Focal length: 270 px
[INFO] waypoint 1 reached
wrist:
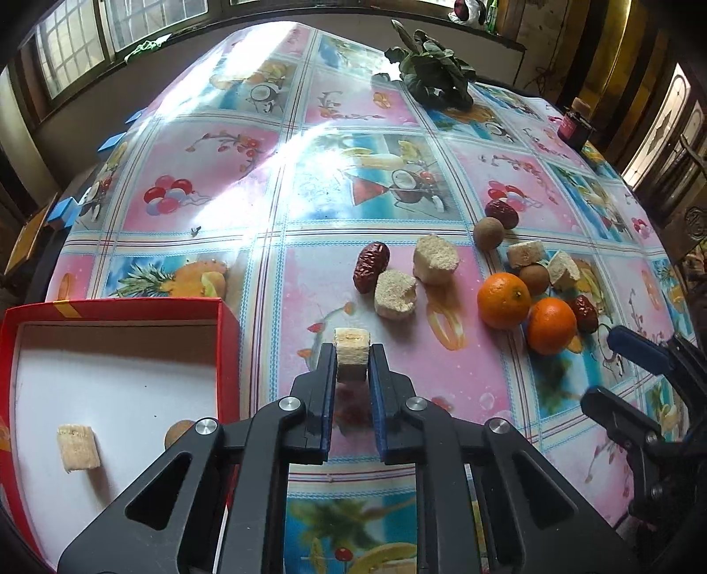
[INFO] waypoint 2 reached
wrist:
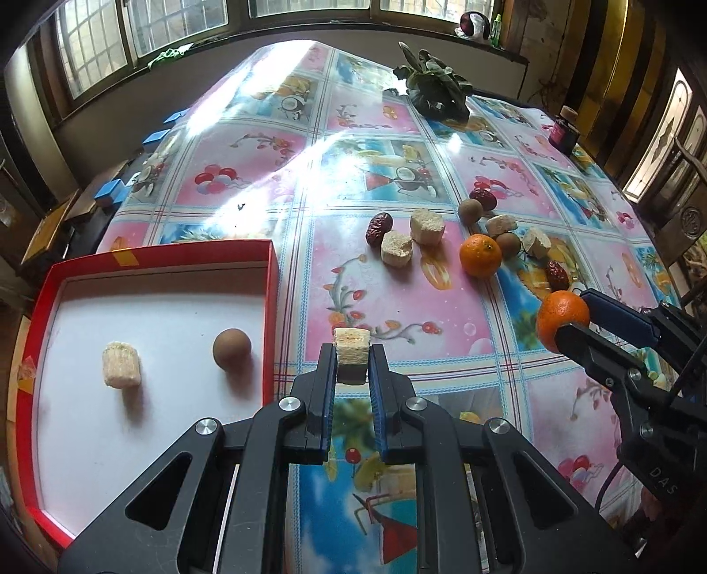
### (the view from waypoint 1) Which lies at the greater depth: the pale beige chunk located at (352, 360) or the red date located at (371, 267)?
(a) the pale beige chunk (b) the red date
(b) the red date

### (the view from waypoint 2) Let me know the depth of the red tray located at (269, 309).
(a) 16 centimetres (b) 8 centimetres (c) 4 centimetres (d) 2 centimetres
(a) 16 centimetres

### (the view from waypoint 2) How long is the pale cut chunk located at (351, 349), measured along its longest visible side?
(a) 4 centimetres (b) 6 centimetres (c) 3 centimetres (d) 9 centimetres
(c) 3 centimetres

